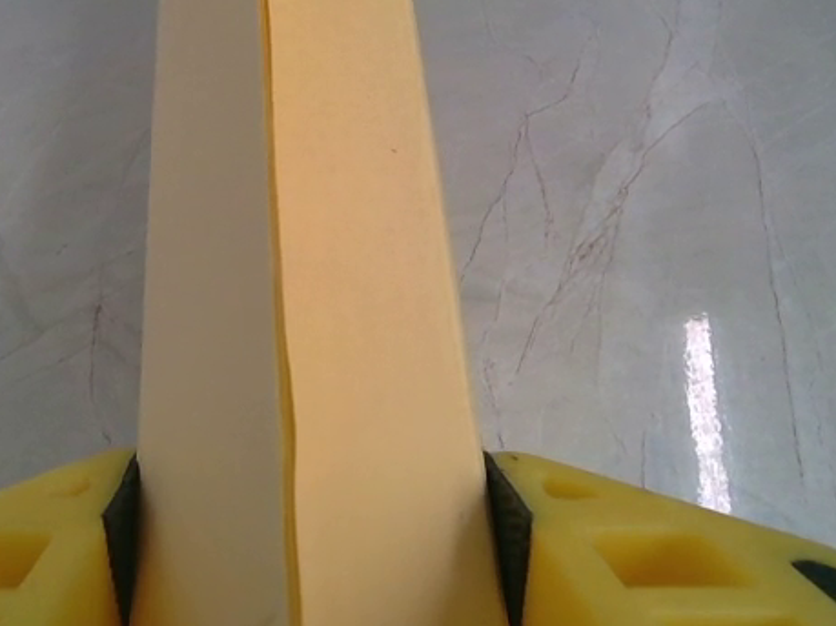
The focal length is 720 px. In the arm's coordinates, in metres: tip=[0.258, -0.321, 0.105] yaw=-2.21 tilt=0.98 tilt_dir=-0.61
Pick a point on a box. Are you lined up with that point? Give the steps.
Box: pixel (326, 239)
Where the gripper would land if lowered vertically: (321, 491)
Gap right in the picture ≈ 0.001 m
Gap up in the picture ≈ 0.027 m
Picture right, in the arm's axes = (cos(yaw), sin(yaw)) = (cos(-2.21), sin(-2.21)) = (-0.597, -0.803)
Picture up, in the arm's axes = (-sin(yaw), cos(yaw)) = (0.803, -0.597)
Move = gap right × picture right + gap up × picture up = 0.001 × (-0.597, -0.803) + 0.027 × (0.803, -0.597) = (0.021, -0.017) m
Goal = tip + move = (0.258, -0.321) + (0.021, -0.017) = (0.279, -0.338) m
Distance to move = √(0.021² + (-0.017)²) = 0.027 m
Lined up (within 0.02 m)? 0.027 ≥ 0.02, so no
